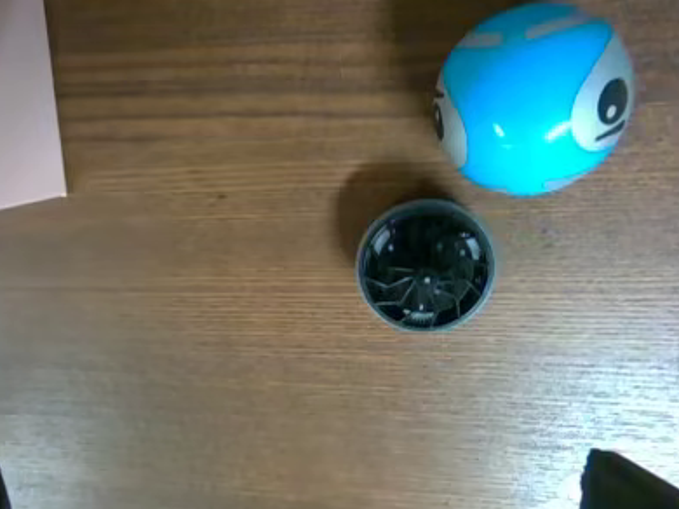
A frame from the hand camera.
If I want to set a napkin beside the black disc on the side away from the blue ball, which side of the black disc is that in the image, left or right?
left
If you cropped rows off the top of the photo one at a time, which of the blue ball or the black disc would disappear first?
the blue ball
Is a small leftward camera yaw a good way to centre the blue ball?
no
